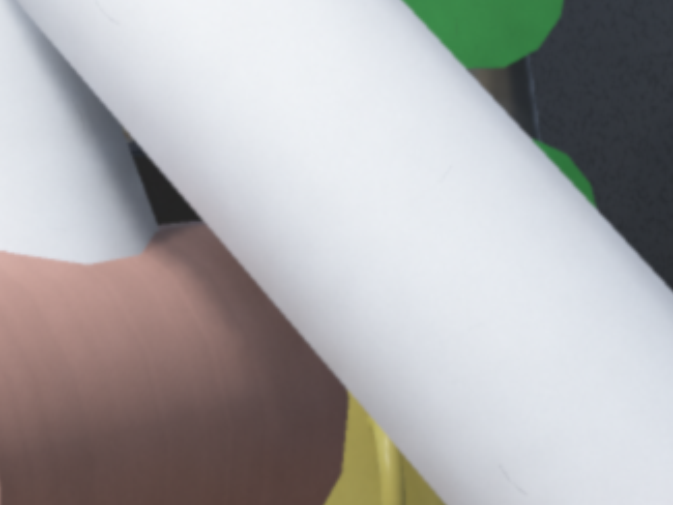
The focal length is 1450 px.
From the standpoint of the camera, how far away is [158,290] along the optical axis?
322 mm

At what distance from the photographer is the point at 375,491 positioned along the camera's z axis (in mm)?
606

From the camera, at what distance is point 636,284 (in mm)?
284

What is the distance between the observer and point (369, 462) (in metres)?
0.605
